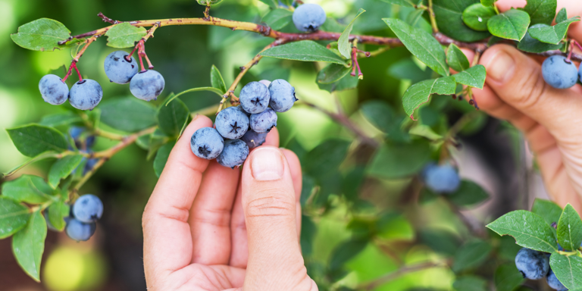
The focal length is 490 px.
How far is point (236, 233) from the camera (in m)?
0.28
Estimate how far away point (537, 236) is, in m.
0.21
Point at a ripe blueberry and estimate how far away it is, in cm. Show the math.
Location: (559, 72)
Opposite edges: (543, 62), (577, 81)
Size in the image = √((577 - 543)² + (81 - 62)²) = 39 px
Physical size ≈ 1.7 cm
Depth = focal length · physical size / size in the image = 490 · 1.7 / 39 = 21.4 cm
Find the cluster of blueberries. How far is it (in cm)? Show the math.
Location: (93, 89)
Opposite edges: (40, 93), (160, 75)
Size in the image = √((160 - 40)² + (93 - 75)²) = 121 px
Physical size ≈ 5.0 cm
Depth = focal length · physical size / size in the image = 490 · 5.0 / 121 = 20.2 cm
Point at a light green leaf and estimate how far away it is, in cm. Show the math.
Location: (30, 245)
Opposite edges: (28, 274), (34, 212)
Size in the image = √((34 - 28)² + (274 - 212)²) = 62 px
Physical size ≈ 3.1 cm
Depth = focal length · physical size / size in the image = 490 · 3.1 / 62 = 24.5 cm
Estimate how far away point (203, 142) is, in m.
0.21
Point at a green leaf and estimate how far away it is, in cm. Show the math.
Location: (303, 52)
Opposite edges: (261, 52), (341, 57)
Size in the image = √((341 - 261)² + (57 - 52)²) = 80 px
Physical size ≈ 3.4 cm
Depth = focal length · physical size / size in the image = 490 · 3.4 / 80 = 20.8 cm
